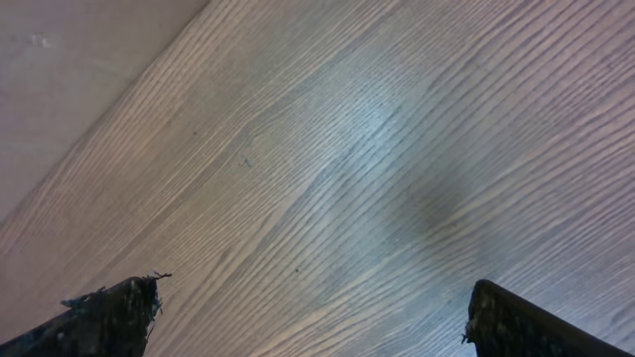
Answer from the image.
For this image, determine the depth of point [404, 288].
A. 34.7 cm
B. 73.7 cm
A
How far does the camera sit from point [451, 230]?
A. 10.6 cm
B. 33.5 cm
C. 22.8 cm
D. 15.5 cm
B
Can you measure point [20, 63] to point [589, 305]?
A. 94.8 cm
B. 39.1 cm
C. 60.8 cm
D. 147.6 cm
C
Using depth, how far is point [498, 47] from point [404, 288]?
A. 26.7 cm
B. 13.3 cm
A
